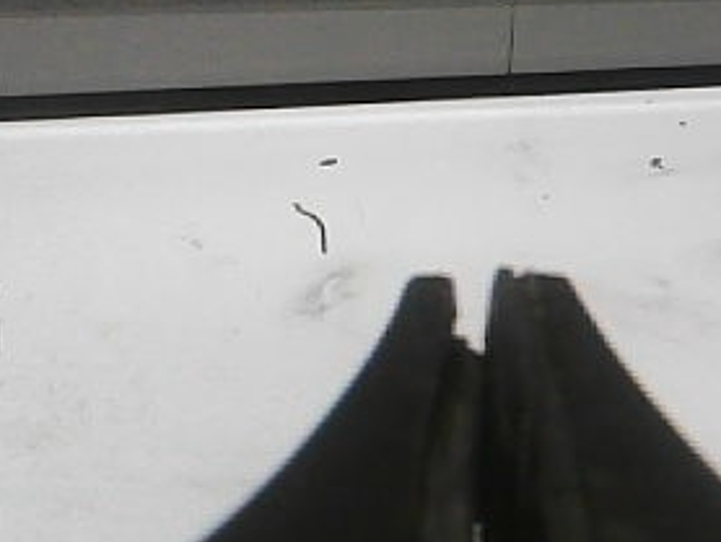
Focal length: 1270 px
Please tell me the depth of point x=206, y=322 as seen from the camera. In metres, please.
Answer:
0.491 m.
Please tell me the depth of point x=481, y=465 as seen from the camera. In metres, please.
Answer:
0.106 m.
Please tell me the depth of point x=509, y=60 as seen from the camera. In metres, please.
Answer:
0.591 m.
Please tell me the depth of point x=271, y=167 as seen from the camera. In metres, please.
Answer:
0.562 m.
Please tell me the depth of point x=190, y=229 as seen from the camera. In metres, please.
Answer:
0.532 m.
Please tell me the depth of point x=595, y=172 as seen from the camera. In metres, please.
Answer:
0.554 m.
